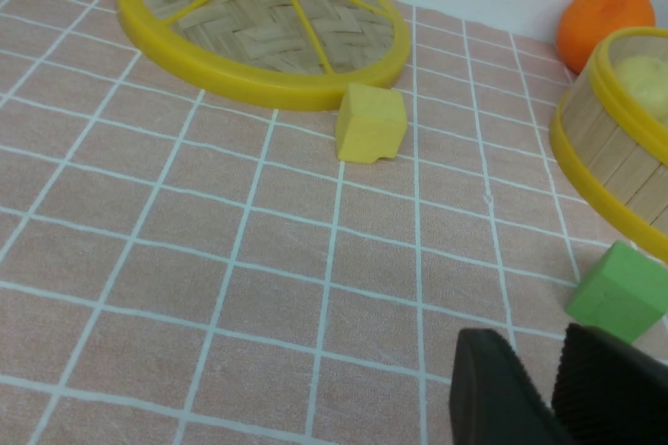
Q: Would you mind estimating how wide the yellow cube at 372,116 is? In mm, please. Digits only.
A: 42
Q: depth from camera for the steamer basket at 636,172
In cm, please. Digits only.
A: 34.2
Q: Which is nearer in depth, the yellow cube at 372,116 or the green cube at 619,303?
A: green cube
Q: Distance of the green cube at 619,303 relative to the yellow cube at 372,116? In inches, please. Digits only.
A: 6.4
